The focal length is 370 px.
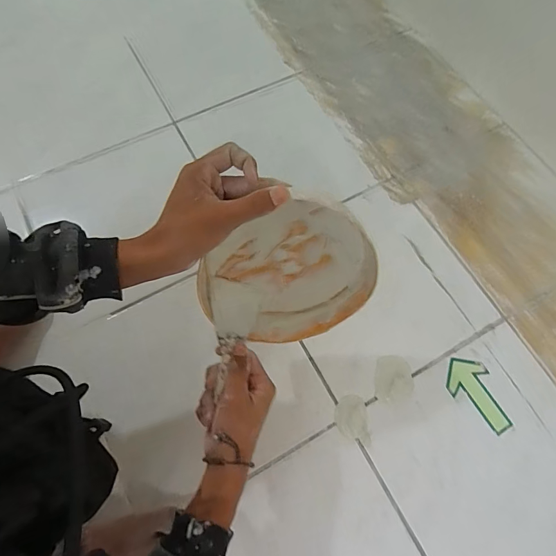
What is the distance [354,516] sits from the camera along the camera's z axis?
19.12 inches

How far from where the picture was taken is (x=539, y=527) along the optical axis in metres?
0.484

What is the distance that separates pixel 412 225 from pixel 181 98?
2.168 ft

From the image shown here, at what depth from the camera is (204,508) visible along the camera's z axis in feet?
1.185

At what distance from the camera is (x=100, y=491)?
29.5 centimetres

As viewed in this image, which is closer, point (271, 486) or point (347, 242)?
point (347, 242)

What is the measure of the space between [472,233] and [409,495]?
42.6cm

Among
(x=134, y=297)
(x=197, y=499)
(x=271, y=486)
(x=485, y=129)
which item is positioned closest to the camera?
(x=197, y=499)

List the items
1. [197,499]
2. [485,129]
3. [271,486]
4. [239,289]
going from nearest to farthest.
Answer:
[197,499]
[239,289]
[271,486]
[485,129]

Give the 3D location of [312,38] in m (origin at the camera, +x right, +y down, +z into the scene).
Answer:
(0.076, -0.528, 0.821)

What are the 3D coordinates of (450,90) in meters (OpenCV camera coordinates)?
(0.352, -0.383, 0.762)

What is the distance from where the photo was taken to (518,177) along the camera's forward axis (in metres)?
0.688

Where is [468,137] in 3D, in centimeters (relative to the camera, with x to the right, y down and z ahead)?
(36.5, -27.0, 71.6)

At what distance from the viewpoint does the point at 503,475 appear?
1.664 ft

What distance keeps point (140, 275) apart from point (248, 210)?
0.384 feet

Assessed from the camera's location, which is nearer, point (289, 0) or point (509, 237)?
point (509, 237)

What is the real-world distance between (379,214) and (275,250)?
301 millimetres

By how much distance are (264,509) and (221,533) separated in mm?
167

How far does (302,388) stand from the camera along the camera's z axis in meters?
0.544

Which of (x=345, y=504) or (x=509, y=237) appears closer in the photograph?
(x=345, y=504)

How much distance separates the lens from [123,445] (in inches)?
20.40

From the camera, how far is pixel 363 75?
781 millimetres

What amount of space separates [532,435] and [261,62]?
884 millimetres
